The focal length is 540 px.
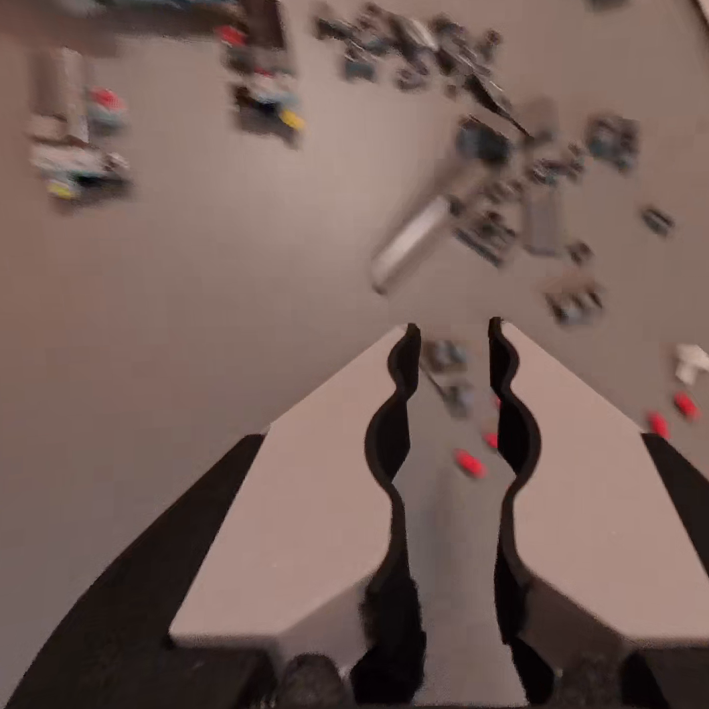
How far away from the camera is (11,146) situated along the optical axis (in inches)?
8.34

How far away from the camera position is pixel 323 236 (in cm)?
21.4

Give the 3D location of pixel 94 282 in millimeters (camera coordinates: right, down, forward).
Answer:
(-83, -24, 204)

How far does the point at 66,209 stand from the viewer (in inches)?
8.21

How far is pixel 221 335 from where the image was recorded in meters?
0.203

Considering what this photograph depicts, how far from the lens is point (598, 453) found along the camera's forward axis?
8.3cm

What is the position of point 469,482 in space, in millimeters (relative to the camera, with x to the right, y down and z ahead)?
(46, 48, 197)

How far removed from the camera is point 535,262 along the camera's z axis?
21.8 centimetres

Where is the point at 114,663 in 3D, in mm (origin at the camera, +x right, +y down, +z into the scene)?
(-25, 34, 64)

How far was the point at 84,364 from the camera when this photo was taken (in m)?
0.198

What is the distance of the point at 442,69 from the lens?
0.234 metres

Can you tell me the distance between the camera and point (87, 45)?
0.729 feet
